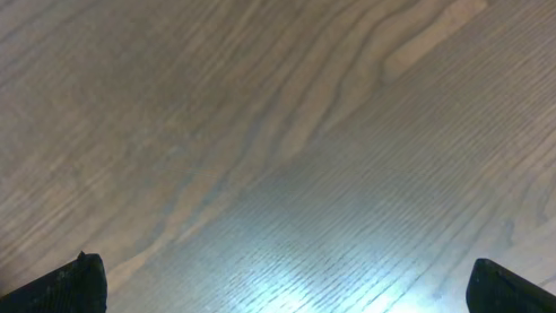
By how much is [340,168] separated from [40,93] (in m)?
0.256

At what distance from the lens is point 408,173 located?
12.07 inches

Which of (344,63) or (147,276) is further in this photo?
(147,276)

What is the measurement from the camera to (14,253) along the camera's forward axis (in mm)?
323

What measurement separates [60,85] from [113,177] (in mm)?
87

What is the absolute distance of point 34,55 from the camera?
29.9 cm

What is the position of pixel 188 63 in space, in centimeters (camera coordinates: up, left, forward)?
(7.5, 7.2, 29.8)

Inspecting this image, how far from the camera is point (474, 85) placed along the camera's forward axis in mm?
295

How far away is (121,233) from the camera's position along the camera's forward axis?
319 millimetres

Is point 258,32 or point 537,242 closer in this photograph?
point 258,32

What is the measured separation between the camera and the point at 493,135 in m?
0.301

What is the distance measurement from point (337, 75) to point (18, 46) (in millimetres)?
260

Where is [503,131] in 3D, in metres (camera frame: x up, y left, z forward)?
(0.021, -0.189, 0.300)

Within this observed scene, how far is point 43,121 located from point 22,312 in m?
0.287

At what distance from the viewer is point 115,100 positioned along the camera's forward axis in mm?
303

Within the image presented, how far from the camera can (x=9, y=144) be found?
31.0 cm

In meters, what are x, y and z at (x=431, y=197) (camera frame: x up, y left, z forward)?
(-0.035, -0.131, 0.309)

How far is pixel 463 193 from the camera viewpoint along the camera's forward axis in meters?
0.308

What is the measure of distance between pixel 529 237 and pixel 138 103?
353 millimetres

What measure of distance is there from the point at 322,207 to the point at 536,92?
20.1 centimetres
